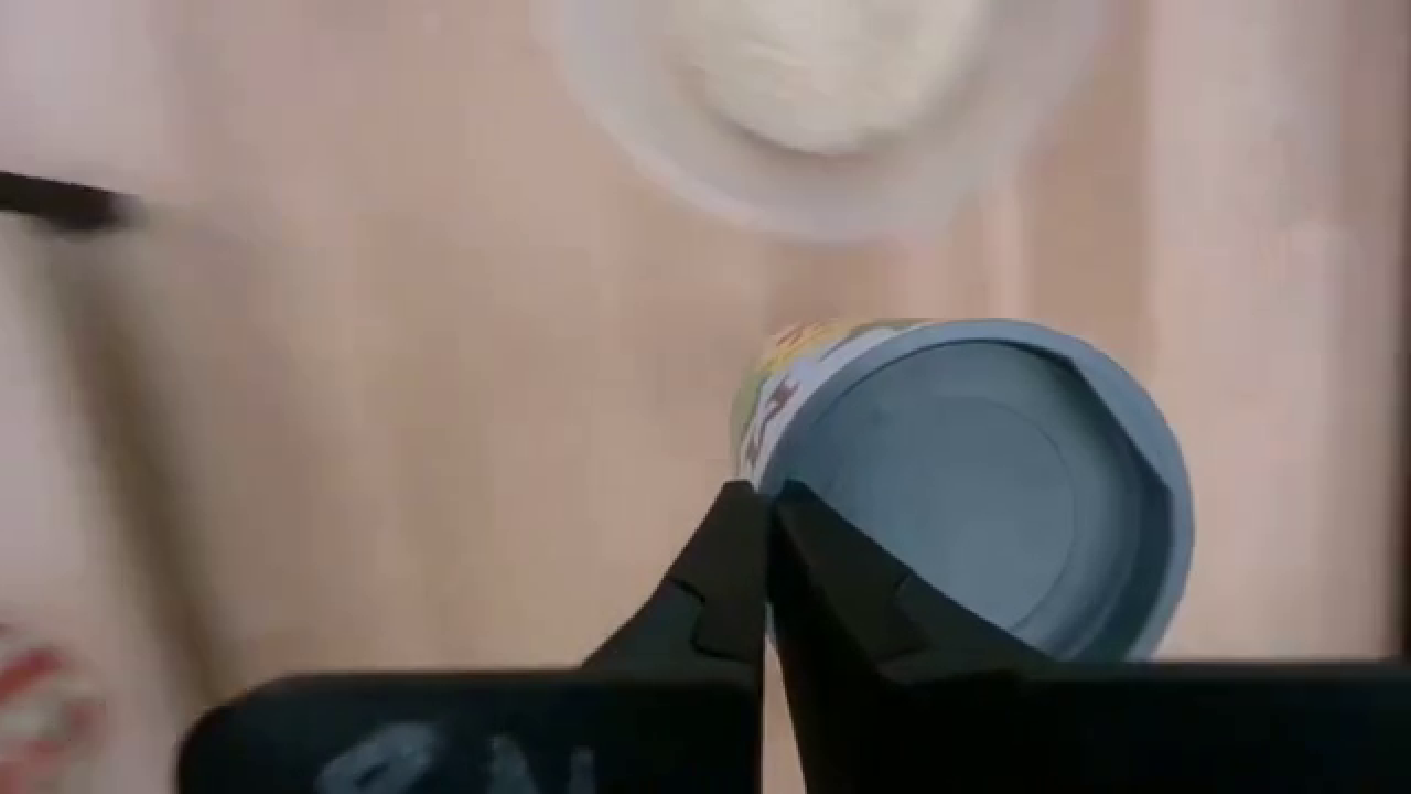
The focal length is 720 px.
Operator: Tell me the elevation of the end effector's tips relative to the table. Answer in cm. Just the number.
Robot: 14.8
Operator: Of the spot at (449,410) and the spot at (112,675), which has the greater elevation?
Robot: spot at (112,675)
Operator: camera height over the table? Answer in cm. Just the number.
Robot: 25.3
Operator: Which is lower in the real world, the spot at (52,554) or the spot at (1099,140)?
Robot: spot at (1099,140)
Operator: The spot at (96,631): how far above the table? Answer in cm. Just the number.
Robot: 4.4
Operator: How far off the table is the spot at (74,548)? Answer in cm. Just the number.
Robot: 4.4
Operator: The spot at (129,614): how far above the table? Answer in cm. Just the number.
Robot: 4.2
